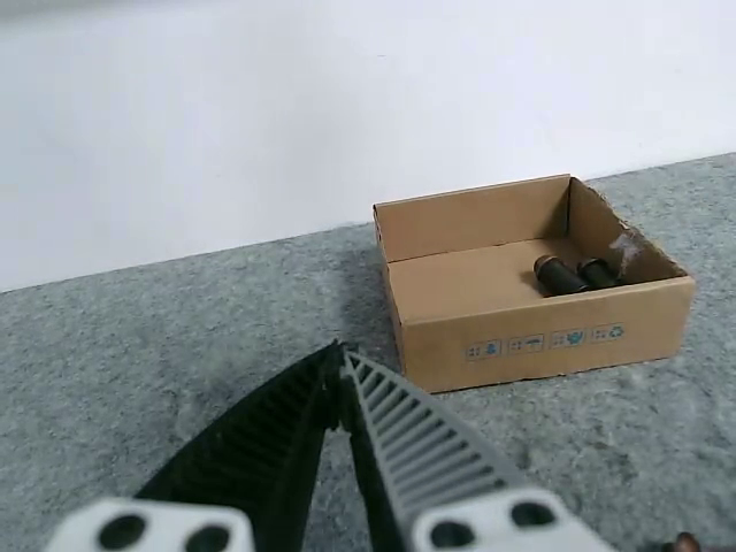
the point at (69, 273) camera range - 0.471 m
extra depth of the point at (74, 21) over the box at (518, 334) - 0.109 m
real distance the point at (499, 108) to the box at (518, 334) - 0.253 m
